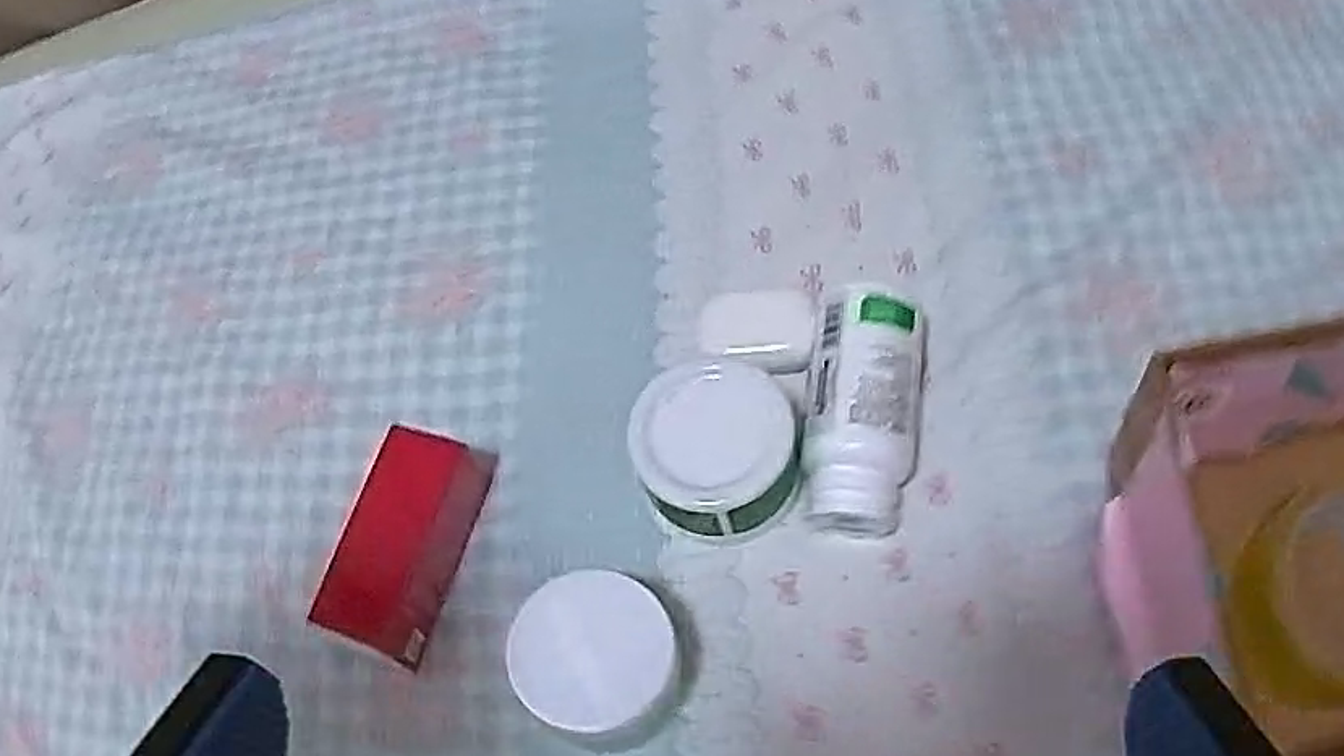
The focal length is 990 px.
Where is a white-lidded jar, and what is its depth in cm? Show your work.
Location: (591, 658)
Edges: (525, 704), (666, 604)
Apparent span = √((666 − 525)² + (704 − 604)²) = 173 px
Physical span ≈ 7.0 cm
Depth = focal length × physical span ÷ apparent span = 990 × 7.0 ÷ 173 = 40.1 cm
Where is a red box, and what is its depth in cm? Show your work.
Location: (402, 547)
Edges: (347, 518), (461, 566)
Apparent span = √((461 − 347)² + (566 − 518)²) = 124 px
Physical span ≈ 5.7 cm
Depth = focal length × physical span ÷ apparent span = 990 × 5.7 ÷ 124 = 45.5 cm
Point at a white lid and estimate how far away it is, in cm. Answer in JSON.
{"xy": [718, 450], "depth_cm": 40.8}
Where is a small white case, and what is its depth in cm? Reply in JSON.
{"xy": [753, 326], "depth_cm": 48.2}
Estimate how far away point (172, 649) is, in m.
0.45
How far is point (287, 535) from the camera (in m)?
0.47
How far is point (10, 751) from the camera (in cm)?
42.8
